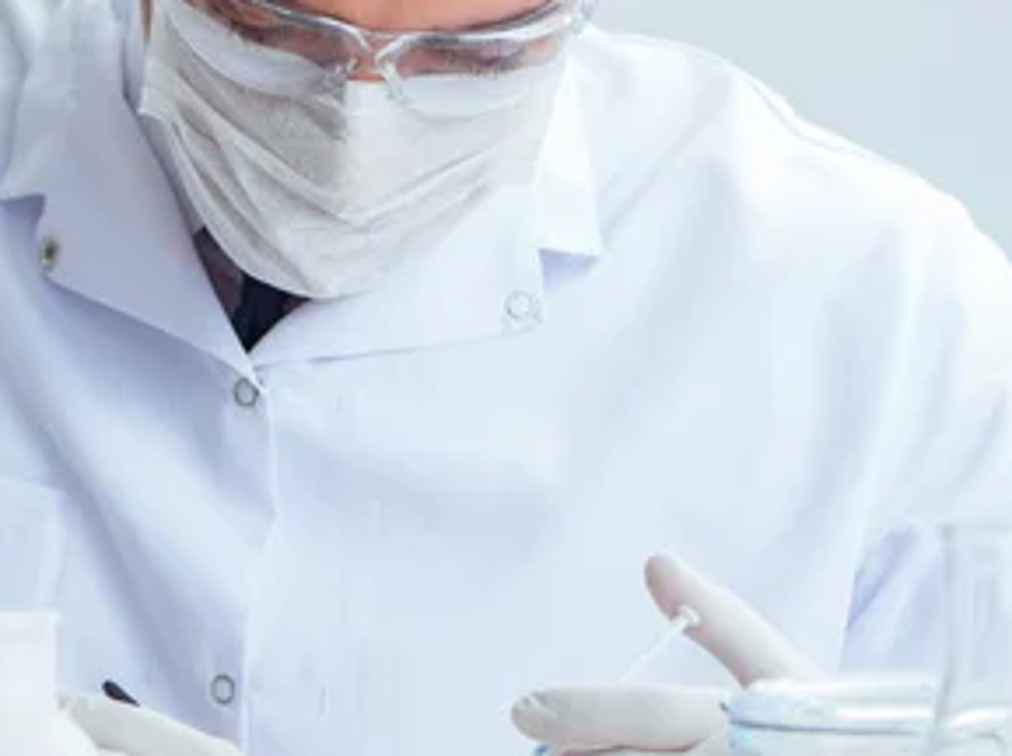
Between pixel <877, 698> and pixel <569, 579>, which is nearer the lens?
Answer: pixel <877, 698>
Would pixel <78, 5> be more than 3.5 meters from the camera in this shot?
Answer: No.
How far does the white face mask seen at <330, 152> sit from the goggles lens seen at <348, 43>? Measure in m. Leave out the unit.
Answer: 0.05
